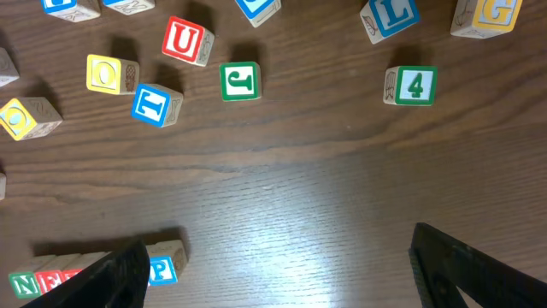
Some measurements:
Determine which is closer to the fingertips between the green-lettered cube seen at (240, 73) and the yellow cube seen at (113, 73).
green-lettered cube
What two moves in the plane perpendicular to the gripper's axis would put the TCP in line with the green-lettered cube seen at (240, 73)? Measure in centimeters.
left by 2.6, up by 3.6
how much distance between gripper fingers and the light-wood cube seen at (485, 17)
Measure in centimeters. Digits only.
23.5
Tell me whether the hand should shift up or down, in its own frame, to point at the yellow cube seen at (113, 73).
up
